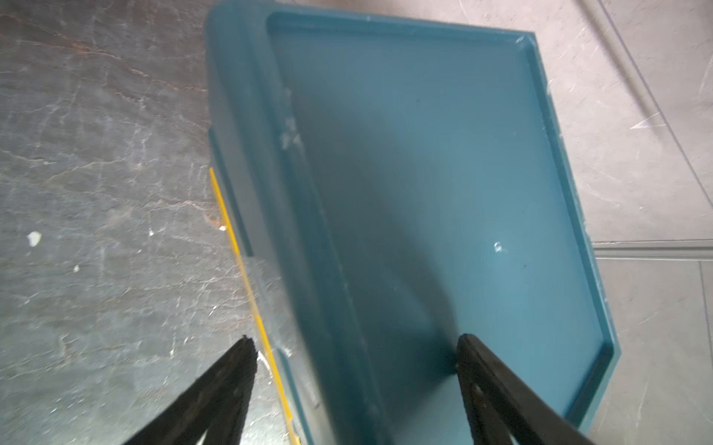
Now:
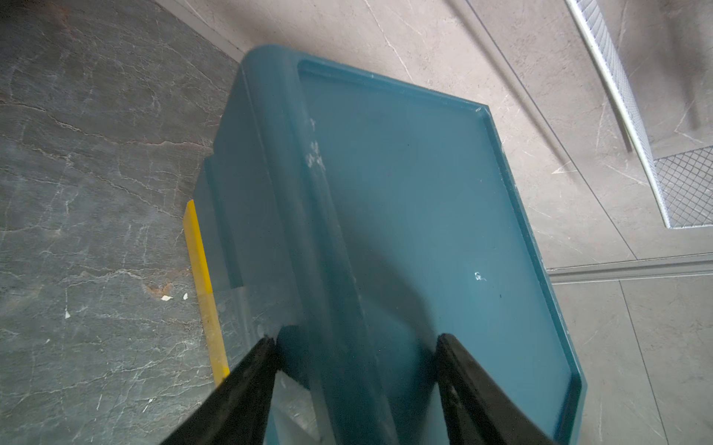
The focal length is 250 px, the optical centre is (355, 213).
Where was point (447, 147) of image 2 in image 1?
[493, 81]
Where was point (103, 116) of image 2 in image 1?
[165, 62]
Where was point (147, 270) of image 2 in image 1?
[208, 203]
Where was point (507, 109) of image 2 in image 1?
[582, 46]
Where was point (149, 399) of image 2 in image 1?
[214, 306]
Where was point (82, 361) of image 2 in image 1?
[165, 269]
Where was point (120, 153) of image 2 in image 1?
[181, 98]
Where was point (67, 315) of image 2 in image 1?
[151, 233]
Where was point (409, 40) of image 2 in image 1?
out of view
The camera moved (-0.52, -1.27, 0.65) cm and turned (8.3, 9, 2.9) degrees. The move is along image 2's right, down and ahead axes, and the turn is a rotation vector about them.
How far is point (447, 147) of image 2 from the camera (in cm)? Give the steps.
Match in image 1: (493, 81)
Lens distortion: small, but non-square pixels can throw off triangulation
Depth ≈ 14.4 cm
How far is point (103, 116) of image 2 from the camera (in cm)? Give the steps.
Match in image 1: (165, 62)
Lens distortion: small, but non-square pixels can throw off triangulation
Depth ≈ 22.3 cm
